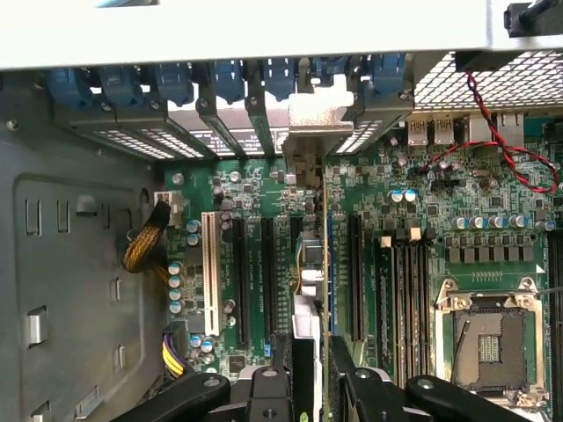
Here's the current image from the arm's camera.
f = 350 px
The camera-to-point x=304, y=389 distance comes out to 0.133 m.
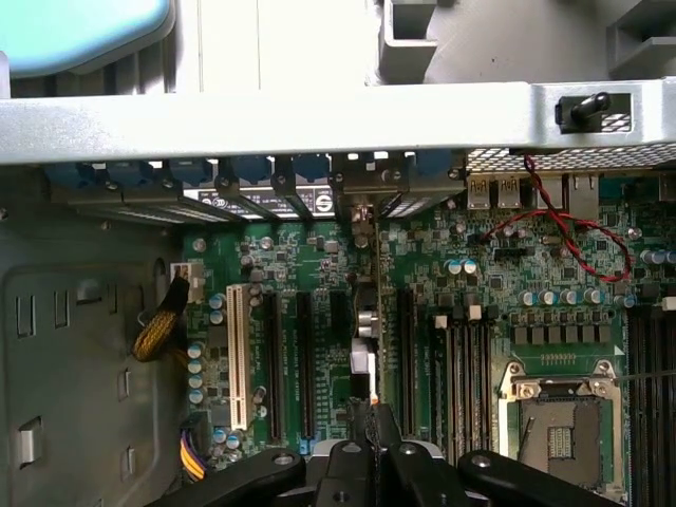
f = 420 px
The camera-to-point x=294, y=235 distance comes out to 0.258 m.
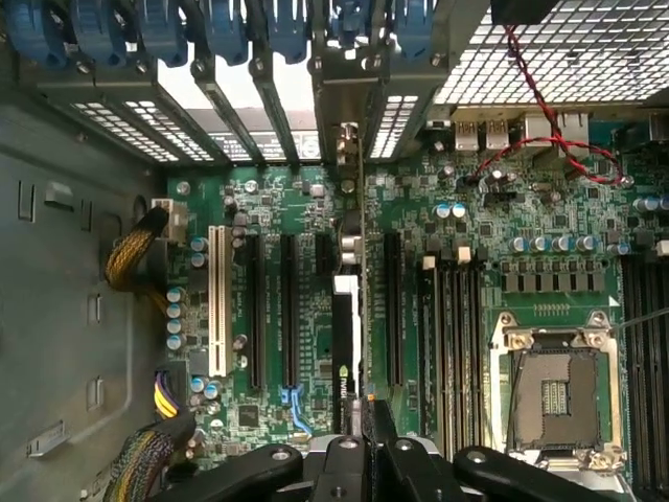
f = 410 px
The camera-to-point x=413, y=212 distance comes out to 0.249 m.
